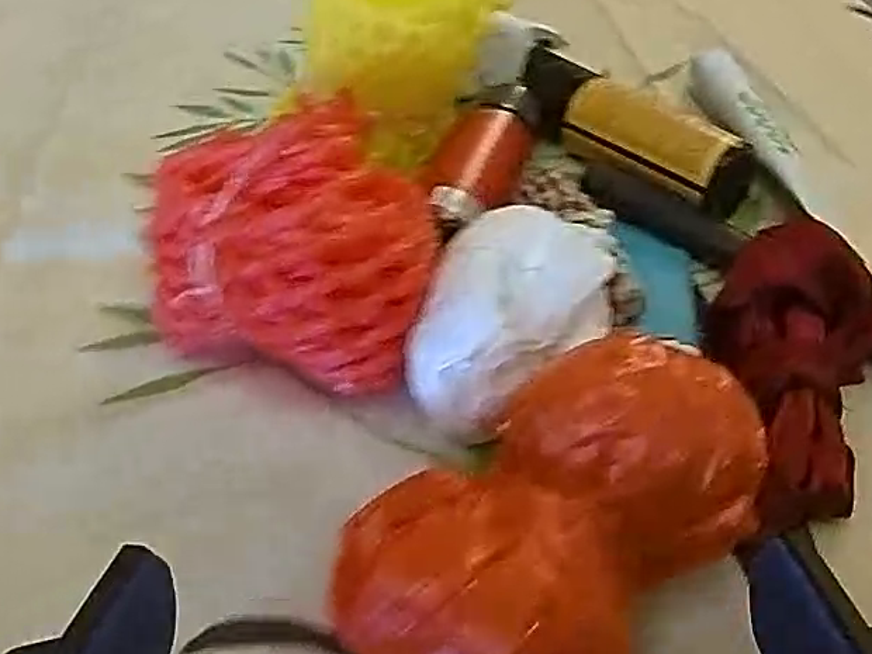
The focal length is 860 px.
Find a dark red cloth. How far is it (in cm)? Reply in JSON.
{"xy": [799, 328], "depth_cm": 16.5}
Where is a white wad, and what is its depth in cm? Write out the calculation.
Position in the image: (518, 300)
Edges: (407, 393), (596, 225)
Size in the image = sqrt((596 - 407)^2 + (393 - 225)^2) = 253 px
Real size ≈ 5.1 cm
Distance = focal length * real size / size in the image = 860 * 5.1 / 253 = 17.3 cm
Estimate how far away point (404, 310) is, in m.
0.162
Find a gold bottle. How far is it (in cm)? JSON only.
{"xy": [656, 141], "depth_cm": 21.9}
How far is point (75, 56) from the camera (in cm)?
31.5
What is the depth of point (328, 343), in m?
0.163
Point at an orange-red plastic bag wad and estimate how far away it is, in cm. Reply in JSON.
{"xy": [533, 554], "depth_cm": 11.7}
